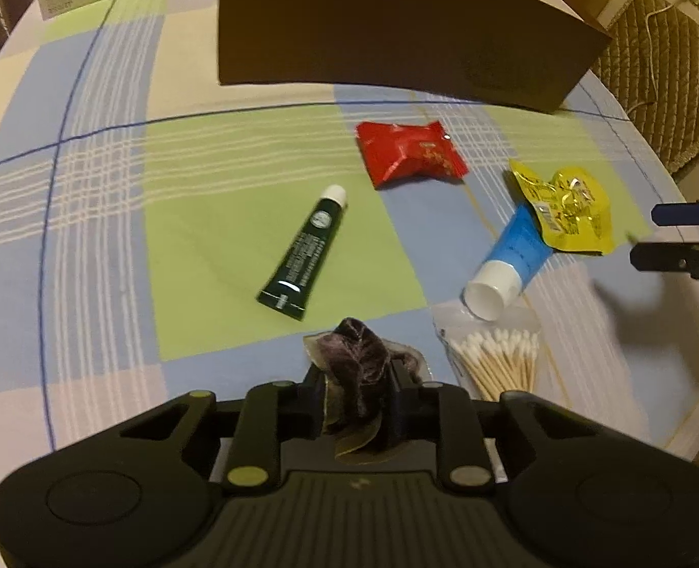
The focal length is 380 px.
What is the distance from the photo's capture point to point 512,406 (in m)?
0.085

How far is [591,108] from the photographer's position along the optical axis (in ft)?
1.255

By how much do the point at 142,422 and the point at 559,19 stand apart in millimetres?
368

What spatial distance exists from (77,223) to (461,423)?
0.230 metres

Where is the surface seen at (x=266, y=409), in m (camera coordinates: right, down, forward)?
(-0.020, 0.030, 0.086)

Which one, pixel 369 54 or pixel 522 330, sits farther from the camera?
pixel 369 54

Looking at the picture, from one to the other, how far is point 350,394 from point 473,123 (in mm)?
271

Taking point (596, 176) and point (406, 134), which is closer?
point (406, 134)

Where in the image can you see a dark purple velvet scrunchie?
(358, 353)

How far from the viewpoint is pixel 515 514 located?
48 mm

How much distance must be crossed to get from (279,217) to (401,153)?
0.290ft

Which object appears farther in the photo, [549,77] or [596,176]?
[596,176]

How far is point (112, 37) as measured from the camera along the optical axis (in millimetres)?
255

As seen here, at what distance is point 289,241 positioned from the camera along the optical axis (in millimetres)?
213

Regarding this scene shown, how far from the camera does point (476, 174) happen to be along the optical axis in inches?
10.65

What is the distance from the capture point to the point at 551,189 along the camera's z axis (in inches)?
10.31

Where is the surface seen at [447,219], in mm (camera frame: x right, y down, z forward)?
(65, -43, 245)

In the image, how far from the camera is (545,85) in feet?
0.988
